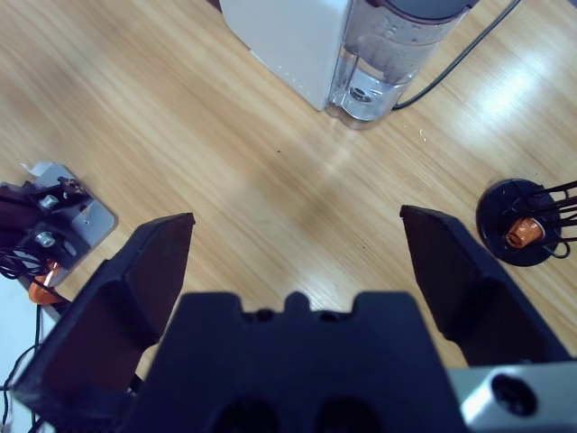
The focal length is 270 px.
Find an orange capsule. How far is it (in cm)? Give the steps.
Location: (523, 228)
Edge pixels: (517, 220), (529, 245)
Size in the image = sqrt((529 - 517)**2 + (245 - 220)**2) = 28 px
True size ~ 3.0 cm
Depth = focal length * true size / size in the image = 270 * 3.0 / 28 = 28.9 cm
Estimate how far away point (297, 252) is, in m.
0.33
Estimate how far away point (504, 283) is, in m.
0.07
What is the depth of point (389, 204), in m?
0.34
